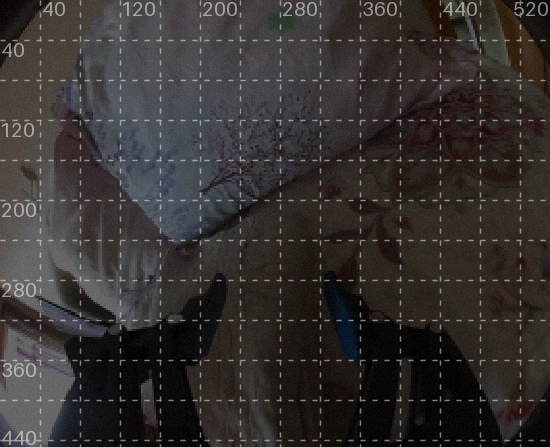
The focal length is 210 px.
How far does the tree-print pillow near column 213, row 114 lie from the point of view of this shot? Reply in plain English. About 155mm from the camera.
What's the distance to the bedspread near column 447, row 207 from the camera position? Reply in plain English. That's 109mm.
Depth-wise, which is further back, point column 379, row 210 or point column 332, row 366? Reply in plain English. Point column 379, row 210 is farther.
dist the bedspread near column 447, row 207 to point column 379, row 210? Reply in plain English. Approximately 53mm.
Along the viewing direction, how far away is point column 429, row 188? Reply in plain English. Close to 122mm.
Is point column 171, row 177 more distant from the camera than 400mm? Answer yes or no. no
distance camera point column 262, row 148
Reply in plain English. Roughly 169mm.
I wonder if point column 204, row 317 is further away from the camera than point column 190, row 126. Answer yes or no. no
